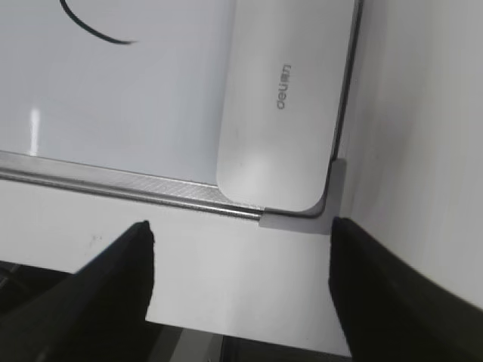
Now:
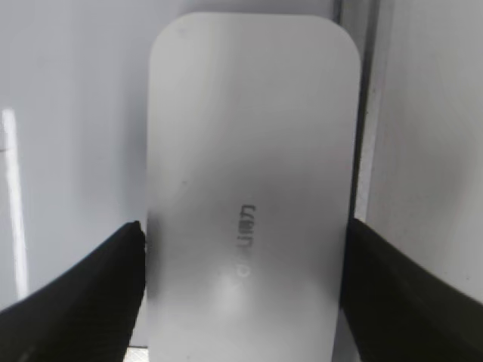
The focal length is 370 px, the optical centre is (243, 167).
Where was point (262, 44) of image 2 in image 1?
out of view
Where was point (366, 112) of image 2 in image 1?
[361, 38]
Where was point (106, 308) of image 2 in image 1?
on the gripper
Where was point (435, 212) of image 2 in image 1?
[400, 112]
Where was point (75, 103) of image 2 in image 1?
[181, 17]
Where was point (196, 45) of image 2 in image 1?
out of view
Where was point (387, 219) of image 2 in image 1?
[369, 114]
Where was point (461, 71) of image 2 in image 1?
[422, 20]
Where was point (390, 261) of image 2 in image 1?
on the gripper
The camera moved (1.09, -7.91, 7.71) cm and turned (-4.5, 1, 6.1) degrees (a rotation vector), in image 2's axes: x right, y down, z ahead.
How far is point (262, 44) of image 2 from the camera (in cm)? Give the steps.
Same point in image 1: out of view, so can't triangulate
Depth ≈ 10.5 cm
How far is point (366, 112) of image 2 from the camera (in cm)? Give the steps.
Same point in image 1: (361, 38)
Lens distortion: small
Without the rotation = (361, 38) rotated by (4.5, -1, -6.1) degrees = (341, -7)
Shift in y = -7 - 112 = -119 px
Pixels from centre = -7 - 167 = -174 px
Depth = (focal length × move down - pixels from centre × move ahead) / shift = (370 × (-7.91) - (-174) × 7.71) / (-119) = (-2926.7 - (-1341.54)) / (-119) = -1585.16 / (-119) = 13.3 cm
